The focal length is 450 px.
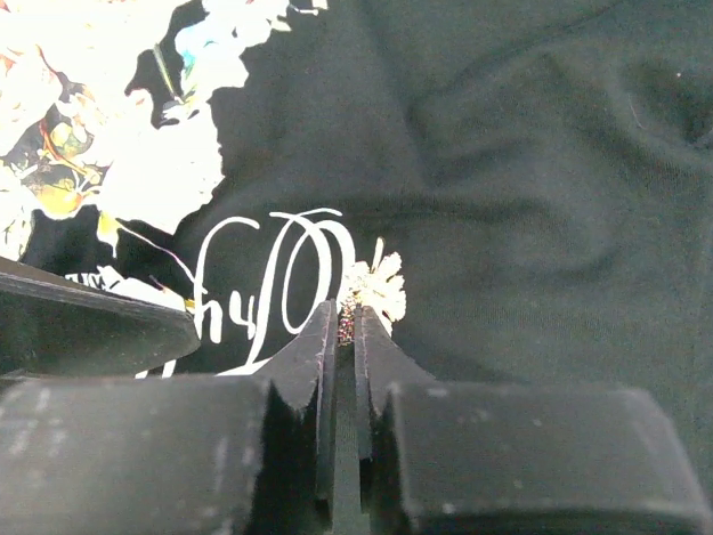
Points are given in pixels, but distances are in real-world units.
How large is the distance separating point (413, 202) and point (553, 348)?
2.99 inches

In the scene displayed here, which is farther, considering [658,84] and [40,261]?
[40,261]

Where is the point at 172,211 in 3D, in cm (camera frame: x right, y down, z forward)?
(-7.0, -2.1, 16.9)

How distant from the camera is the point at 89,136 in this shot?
0.171m

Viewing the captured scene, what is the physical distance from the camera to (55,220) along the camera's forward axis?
0.172m

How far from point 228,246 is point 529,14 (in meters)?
0.138

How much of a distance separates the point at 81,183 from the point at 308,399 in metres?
0.150

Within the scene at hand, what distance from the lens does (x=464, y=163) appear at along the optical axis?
0.160 meters

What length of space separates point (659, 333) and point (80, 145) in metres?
0.231

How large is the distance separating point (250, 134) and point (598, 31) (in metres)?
0.129

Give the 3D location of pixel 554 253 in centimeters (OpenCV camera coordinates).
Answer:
(7.4, -0.5, 16.5)

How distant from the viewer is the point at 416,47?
16.1cm

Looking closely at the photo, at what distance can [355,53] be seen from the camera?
159 mm

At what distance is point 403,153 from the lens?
15.8 centimetres

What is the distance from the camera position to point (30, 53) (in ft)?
0.558

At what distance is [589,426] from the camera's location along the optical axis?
3.2 centimetres

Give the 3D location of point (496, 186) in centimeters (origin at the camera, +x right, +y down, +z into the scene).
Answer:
(5.1, -2.9, 16.0)

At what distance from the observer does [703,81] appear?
14.6 cm

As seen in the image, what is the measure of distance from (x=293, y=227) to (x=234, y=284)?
0.105 feet
